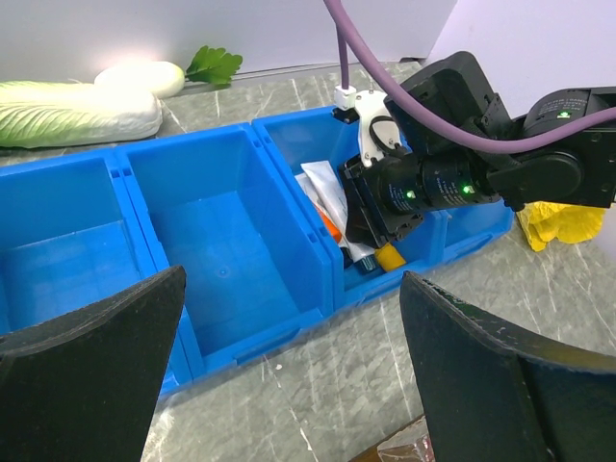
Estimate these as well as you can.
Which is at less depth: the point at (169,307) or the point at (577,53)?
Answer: point at (169,307)
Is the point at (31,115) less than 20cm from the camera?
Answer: No
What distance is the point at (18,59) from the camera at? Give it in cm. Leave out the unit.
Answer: 49.0
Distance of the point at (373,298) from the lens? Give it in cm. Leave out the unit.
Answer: 45.1
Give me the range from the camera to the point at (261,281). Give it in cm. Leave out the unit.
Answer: 46.0
